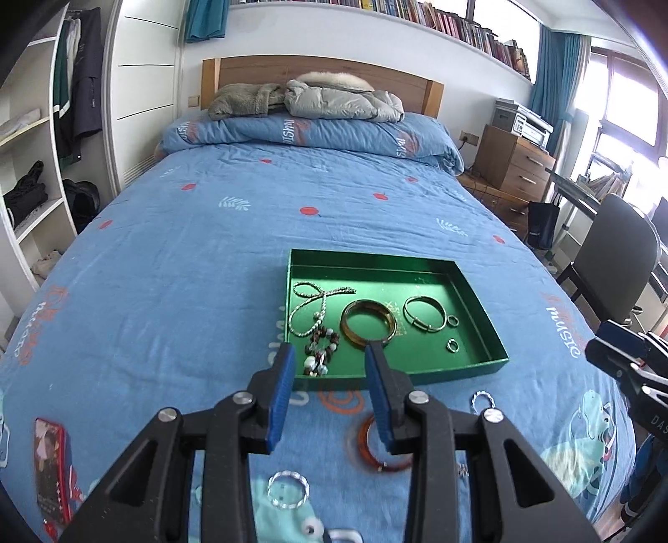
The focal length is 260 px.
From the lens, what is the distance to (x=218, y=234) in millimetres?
458

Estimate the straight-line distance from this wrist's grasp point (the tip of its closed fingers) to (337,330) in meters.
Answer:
0.200

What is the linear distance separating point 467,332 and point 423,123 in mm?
1294

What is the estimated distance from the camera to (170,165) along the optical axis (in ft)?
2.589

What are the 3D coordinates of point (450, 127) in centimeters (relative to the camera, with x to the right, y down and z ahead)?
(87.1, -111.5, 146.6)

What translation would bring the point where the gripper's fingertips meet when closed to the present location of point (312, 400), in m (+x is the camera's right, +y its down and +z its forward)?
(-0.019, 0.092, 0.123)

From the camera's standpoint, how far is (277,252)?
0.434 metres

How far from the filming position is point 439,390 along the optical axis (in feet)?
0.903

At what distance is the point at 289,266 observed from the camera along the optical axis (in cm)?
36.3

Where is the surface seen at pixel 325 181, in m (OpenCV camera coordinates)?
(-0.015, -0.300, 0.733)

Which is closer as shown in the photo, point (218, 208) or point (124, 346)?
point (124, 346)

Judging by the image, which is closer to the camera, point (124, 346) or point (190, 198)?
point (124, 346)

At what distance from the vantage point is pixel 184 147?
3.088ft

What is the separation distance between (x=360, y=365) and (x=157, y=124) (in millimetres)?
1714

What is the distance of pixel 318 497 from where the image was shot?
0.179 metres

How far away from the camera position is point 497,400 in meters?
0.264

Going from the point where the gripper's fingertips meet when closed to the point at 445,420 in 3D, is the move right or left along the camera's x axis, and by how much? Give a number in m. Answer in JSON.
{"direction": "right", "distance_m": 0.036}

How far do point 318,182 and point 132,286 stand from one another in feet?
1.869

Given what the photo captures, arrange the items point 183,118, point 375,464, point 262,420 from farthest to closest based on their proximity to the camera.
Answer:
point 183,118, point 375,464, point 262,420

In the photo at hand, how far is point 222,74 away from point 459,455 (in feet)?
6.310

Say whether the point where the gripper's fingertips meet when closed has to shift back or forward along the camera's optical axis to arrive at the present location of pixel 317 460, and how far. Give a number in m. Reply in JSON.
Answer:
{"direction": "forward", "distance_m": 0.077}

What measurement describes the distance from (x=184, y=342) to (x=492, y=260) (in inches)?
25.89

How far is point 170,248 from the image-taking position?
1.354ft

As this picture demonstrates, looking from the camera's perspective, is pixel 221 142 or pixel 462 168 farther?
pixel 462 168

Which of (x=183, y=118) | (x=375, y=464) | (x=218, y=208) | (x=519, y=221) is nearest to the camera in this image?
(x=375, y=464)

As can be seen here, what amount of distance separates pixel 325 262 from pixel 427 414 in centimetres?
35.6

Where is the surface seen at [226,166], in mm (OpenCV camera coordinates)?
(-360, -395, 768)
